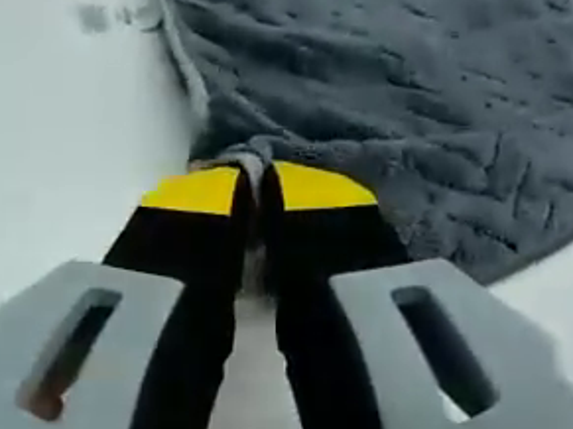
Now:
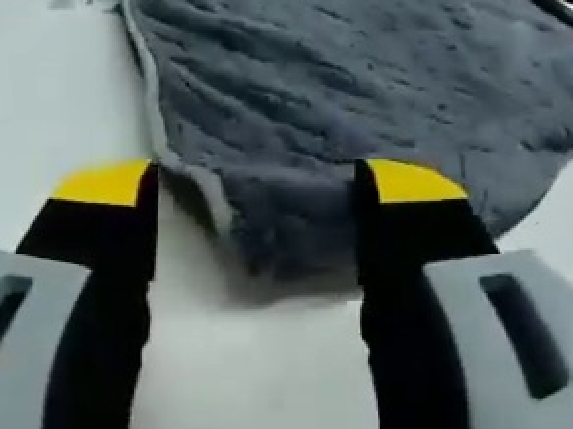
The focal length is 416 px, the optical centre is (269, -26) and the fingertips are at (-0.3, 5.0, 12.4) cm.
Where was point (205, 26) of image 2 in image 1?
[265, 44]
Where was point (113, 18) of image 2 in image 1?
[154, 39]
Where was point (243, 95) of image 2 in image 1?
[312, 130]
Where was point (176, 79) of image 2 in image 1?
[230, 112]
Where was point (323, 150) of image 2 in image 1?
[413, 179]
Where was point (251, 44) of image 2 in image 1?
[321, 64]
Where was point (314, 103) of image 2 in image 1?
[399, 133]
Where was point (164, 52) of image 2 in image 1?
[216, 78]
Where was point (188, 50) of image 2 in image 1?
[244, 77]
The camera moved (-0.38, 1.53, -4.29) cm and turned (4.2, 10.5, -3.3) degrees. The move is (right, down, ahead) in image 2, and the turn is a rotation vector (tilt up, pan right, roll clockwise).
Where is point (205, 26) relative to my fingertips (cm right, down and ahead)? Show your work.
Match in image 1: (265, 44)
Lens distortion: small
Without the rotation = (265, 44) rotated by (-4.2, -10.5, 3.3) degrees = (182, 75)
Shift in y = 75 - 26 = 49 px
Pixels from centre = 75 - (-26) = 101 px
Depth = (focal length · move down - pixels from centre · move ahead) / shift = (416 · 1.53 - 101 · (-4.29)) / 49 = (636.48 - (-433.29)) / 49 = 1069.77 / 49 = 21.8 cm
Right of the camera = (x - centre x) · depth / focal length = (205 - 269) · 21.8 / 416 = -3.4 cm
Down from the camera = (y - centre y) · depth / focal length = (26 - (-26)) · 21.8 / 416 = 2.7 cm
Offset = (right, down, depth) - fingertips = (-3.4, 2.7, 21.8) - (-0.3, 5.0, 12.4) = (-3.1, -2.3, 9.4) cm
Would the fingertips close on that exact spot? no
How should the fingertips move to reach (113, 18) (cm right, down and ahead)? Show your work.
Match in image 1: (154, 39)
Lens distortion: too large to triangulate
Depth by eye ≈ 22.2 cm
Right of the camera ≈ -8.8 cm
Down from the camera ≈ 2.5 cm
Offset = (right, down, depth) - fingertips = (-8.8, 2.5, 22.2) - (-0.3, 5.0, 12.4) = (-8.5, -2.5, 9.8) cm
Would the fingertips close on that exact spot? no
